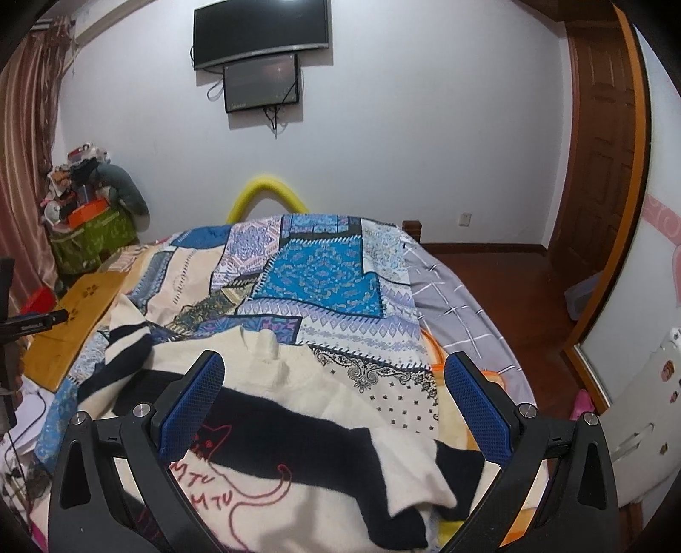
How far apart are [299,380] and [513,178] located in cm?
187.2

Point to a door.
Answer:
(596, 141)

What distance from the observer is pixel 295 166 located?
1363 millimetres

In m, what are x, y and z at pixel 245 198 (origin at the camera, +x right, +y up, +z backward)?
(-0.504, 0.487, -1.413)

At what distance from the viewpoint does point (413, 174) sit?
4.620ft

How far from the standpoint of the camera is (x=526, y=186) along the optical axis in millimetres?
1418

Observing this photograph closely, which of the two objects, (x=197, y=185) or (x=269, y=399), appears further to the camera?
(x=197, y=185)

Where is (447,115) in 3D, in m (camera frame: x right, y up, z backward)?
(0.661, 0.965, -1.186)

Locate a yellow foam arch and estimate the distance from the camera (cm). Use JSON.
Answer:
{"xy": [265, 184], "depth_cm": 138.1}

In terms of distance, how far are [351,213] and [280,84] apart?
858 mm

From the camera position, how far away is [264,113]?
3.839 feet

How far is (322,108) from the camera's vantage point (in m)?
1.177

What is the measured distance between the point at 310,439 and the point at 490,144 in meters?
1.777

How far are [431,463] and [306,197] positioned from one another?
1449mm

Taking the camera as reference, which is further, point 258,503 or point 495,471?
point 495,471

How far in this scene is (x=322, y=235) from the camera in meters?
0.687

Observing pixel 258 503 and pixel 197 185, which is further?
pixel 197 185

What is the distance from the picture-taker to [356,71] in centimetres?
105.4

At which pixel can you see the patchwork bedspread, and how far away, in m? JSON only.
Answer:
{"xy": [315, 272], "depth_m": 0.590}

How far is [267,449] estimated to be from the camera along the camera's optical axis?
24.2 centimetres
